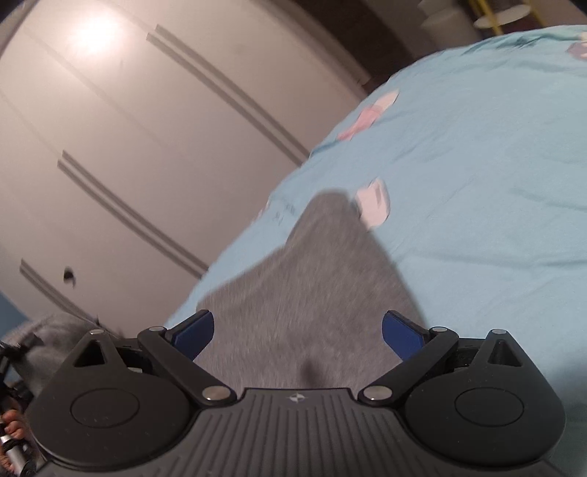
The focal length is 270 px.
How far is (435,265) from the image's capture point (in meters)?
0.176

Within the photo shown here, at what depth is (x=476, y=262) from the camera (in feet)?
0.488

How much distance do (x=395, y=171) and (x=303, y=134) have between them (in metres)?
1.177

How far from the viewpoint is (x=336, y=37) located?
231.9 cm

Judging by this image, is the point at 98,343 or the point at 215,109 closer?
the point at 98,343

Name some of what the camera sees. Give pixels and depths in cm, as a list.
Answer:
- blue bed (477, 165): 18.8 cm

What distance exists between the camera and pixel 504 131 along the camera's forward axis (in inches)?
6.92

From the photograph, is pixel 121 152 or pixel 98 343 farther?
pixel 121 152

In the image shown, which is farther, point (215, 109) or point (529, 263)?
point (215, 109)

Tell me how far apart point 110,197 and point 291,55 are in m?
1.206

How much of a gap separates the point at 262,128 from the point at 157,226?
0.761 metres

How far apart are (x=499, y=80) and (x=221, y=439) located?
0.385m

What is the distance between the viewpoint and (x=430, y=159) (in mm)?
242

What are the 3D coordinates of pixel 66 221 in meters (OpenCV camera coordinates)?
(-1.366, -0.164, 1.203)

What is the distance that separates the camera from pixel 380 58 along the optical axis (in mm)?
2252

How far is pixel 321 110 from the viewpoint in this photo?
130.0cm

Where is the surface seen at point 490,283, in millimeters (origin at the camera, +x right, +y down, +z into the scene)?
(116, 20, 133)

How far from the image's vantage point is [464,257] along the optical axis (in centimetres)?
15.9
